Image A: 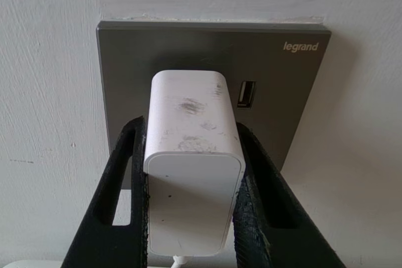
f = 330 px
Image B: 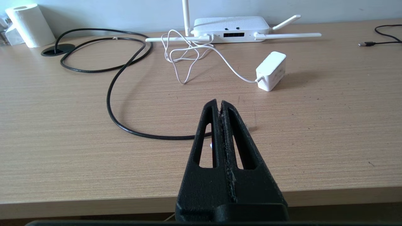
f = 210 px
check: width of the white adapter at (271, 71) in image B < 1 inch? No.
